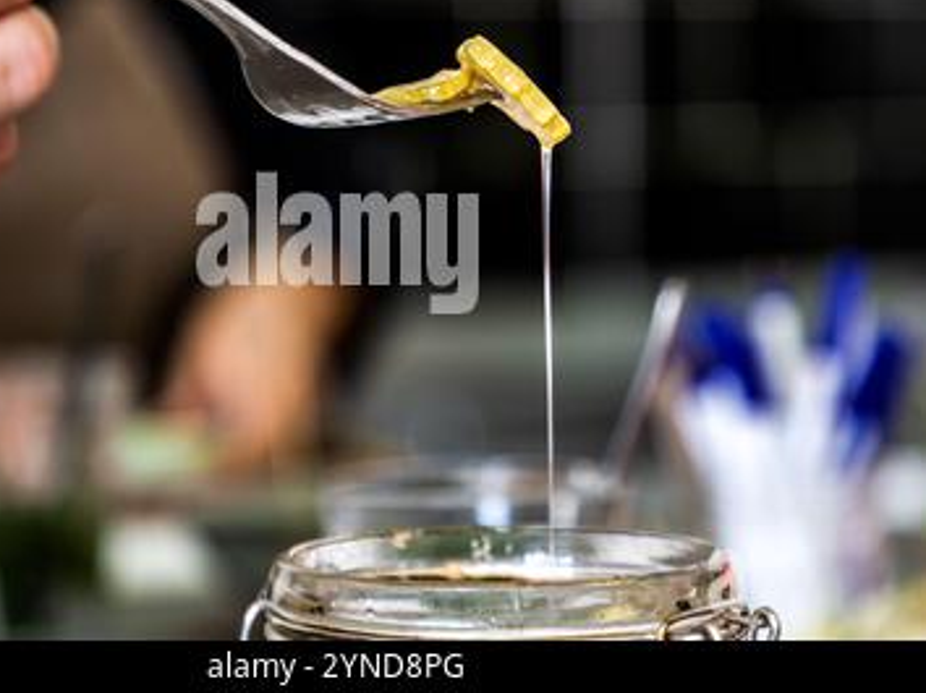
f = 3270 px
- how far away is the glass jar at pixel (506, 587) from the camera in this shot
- The glass jar at pixel (506, 587) sits about 0.561 m away.
